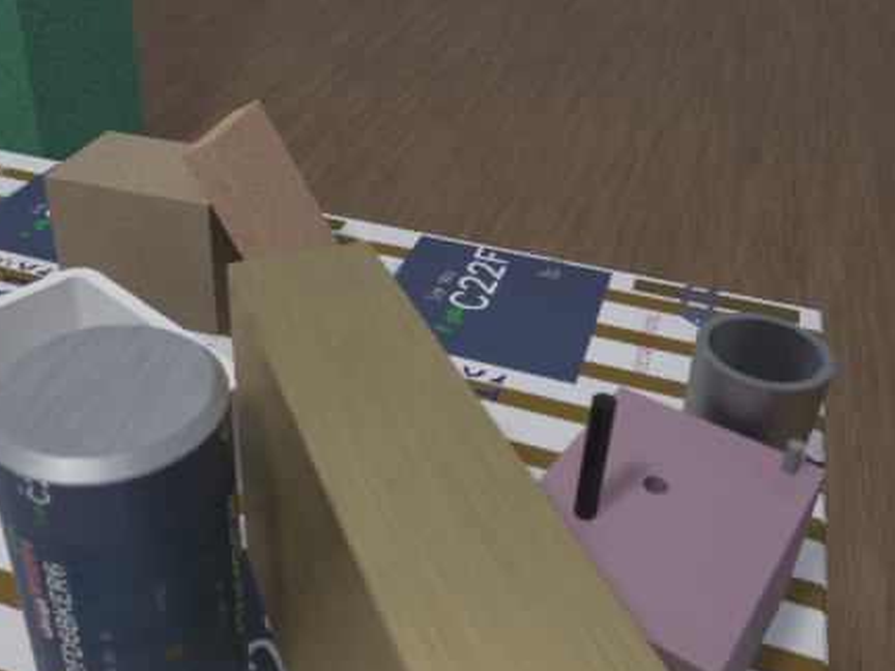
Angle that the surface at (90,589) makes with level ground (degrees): 90
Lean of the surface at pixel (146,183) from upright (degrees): 89
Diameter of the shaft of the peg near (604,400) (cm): 0.7
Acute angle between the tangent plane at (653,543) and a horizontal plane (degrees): 0
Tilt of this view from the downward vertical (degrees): 55
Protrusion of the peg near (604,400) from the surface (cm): 4.5
